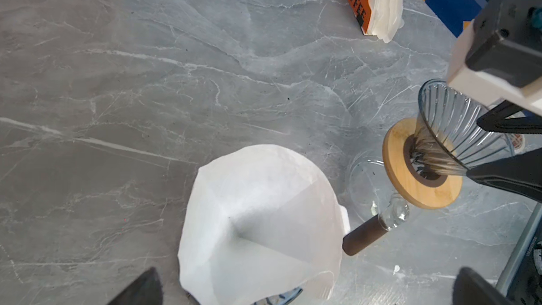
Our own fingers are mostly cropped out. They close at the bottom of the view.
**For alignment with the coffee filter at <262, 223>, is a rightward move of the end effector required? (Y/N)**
N

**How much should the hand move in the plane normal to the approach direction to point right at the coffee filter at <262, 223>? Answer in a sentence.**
Move 3.8 cm left and 10.6 cm down.

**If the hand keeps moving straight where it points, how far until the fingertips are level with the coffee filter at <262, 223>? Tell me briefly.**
Around 13.0 cm forward.

